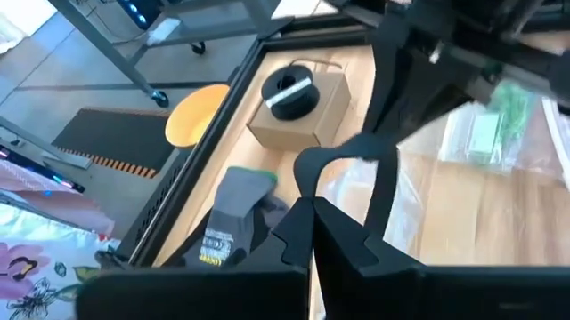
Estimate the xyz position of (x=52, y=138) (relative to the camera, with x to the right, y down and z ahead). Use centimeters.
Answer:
(-213.8, -22.2, 260.7)

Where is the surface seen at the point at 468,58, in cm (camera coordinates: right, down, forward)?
(9.1, -5.2, 14.3)

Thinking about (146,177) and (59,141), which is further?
(59,141)

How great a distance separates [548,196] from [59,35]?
5.62m

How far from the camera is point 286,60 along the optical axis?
525 millimetres

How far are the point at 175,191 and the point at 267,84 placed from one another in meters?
0.21

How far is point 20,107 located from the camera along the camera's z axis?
3.36m

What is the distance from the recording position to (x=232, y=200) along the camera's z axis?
0.37 m

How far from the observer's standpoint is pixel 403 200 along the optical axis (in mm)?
311

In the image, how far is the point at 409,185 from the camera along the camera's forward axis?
0.32 meters

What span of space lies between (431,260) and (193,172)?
33.2 centimetres

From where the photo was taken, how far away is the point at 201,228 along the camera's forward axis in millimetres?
367

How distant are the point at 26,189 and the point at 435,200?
162.7 cm

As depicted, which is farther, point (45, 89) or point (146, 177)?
point (45, 89)

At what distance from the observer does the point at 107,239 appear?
1104mm

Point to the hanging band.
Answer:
[385, 181]

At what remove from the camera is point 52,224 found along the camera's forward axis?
0.93m

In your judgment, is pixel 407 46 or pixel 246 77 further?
pixel 246 77
